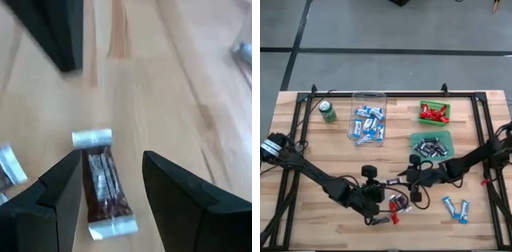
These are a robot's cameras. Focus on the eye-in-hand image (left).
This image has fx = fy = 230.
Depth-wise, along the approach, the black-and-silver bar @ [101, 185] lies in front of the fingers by 3.5 cm.
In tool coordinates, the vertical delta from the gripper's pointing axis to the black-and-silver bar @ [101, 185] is 3.7 cm down.
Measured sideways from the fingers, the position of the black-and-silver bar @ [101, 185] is 0.7 cm left.
